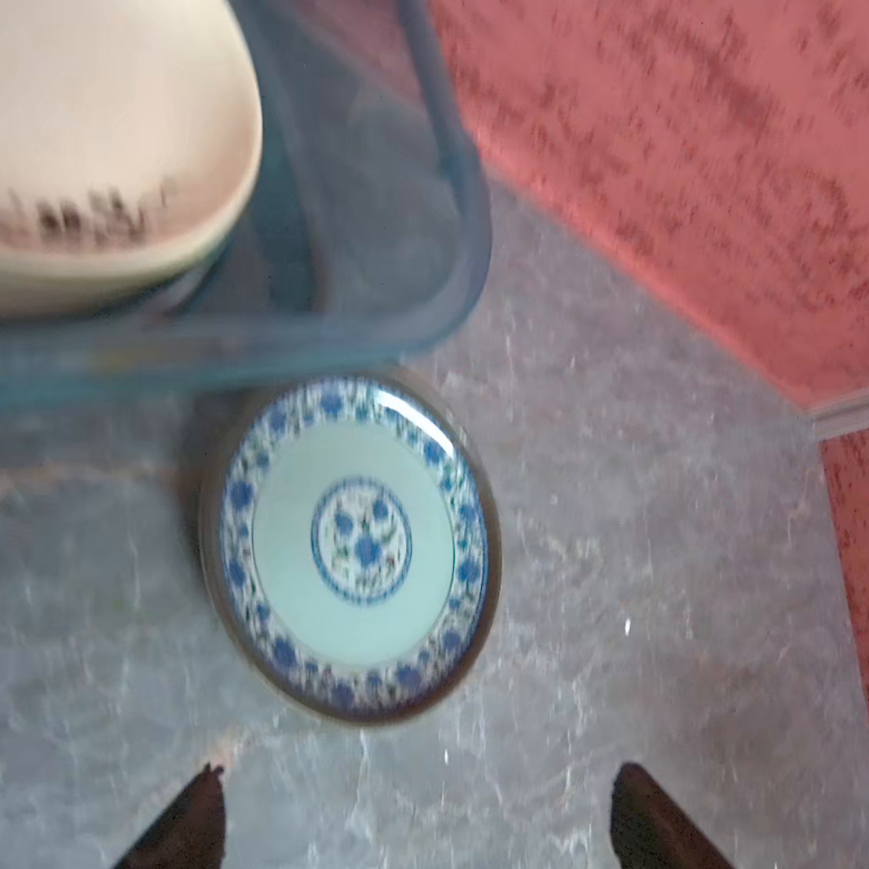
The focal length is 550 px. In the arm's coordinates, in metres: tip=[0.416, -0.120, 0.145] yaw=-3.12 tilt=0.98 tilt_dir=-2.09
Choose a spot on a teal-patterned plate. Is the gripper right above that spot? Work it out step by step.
Teal-patterned plate: at (354, 549)
Going straight down, the gripper lands at: (186, 743)
Error right in the image ≈ 0.063 m
Error up in the image ≈ 0.072 m
Image right, in the arm's axes = (cos(yaw), sin(yaw)) = (cos(-3.12), sin(-3.12)) = (-1.000, -0.022)
Image up, in the arm's axes = (-sin(yaw), cos(yaw)) = (0.022, -1.000)
Move = error right × image right + error up × image up = 0.063 × (-1.000, -0.022) + 0.072 × (0.022, -1.000) = (-0.061, -0.073) m
Goal = tip + move = (0.416, -0.120) + (-0.061, -0.073) = (0.355, -0.193) m
Distance to move = √((-0.061)² + (-0.073)²) = 0.095 m
Lined up (within 0.02 m)? 0.095 ≥ 0.02, so no
